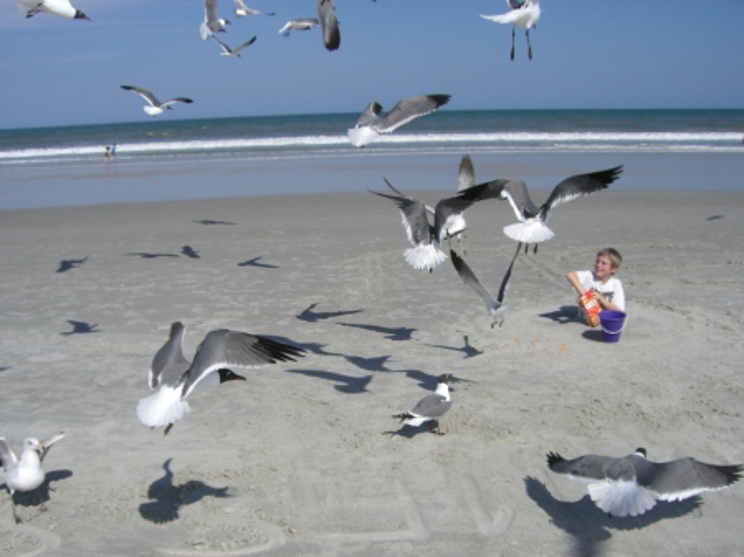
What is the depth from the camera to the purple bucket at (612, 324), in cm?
619.9
